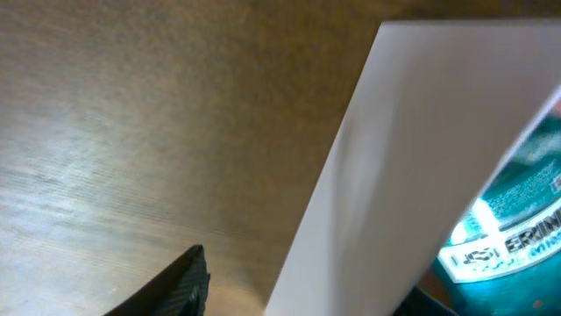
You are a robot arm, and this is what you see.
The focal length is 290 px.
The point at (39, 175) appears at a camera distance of sixteen centimetres.
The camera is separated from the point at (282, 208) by sixteen centimetres.
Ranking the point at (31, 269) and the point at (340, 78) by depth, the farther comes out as the point at (31, 269).
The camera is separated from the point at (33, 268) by nineteen centimetres.
